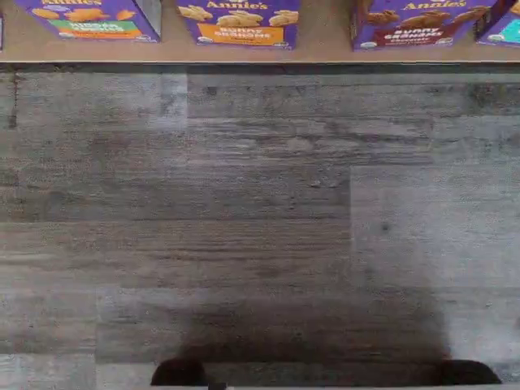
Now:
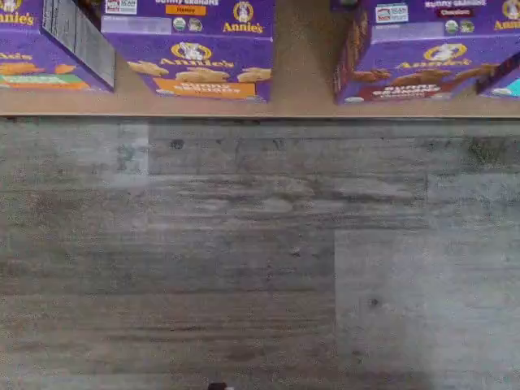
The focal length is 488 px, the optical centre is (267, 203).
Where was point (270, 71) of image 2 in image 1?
[297, 13]
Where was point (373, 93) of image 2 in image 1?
[384, 37]
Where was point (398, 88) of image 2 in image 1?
[406, 31]
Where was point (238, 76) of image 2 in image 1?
[270, 20]
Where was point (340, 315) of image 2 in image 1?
[355, 239]
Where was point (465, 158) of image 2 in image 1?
[466, 101]
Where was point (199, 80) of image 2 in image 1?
[236, 24]
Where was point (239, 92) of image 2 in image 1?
[269, 37]
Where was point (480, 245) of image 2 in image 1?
[479, 178]
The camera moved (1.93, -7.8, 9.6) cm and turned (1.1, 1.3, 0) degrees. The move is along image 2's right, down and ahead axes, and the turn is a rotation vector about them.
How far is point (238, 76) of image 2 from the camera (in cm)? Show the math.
Same point in image 1: (270, 20)
Lens distortion: small
Without the rotation = (270, 20) rotated by (-1.1, -1.3, 0) degrees = (259, 31)
Shift in y = 31 − 76 = -45 px
Pixels from centre = 31 − 203 = -172 px
Depth = (focal length × move down − pixels from centre × move ahead) / shift = (488 × (-7.8) − (-172) × 9.6) / (-45) = (-3806.4 − (-1651.2)) / (-45) = -2155.2 / (-45) = 47.9 cm
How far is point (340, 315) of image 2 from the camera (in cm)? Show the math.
Same point in image 1: (355, 239)
Lens distortion: small
Without the rotation = (355, 239) rotated by (-1.1, -1.3, 0) degrees = (344, 248)
Shift in y = 248 − 315 = -67 px
Pixels from centre = 248 − 203 = 45 px
Depth = (focal length × move down − pixels from centre × move ahead) / shift = (488 × (-7.8) − 45 × 9.6) / (-67) = (-3806.4 − 432) / (-67) = -4238.4 / (-67) = 63.3 cm
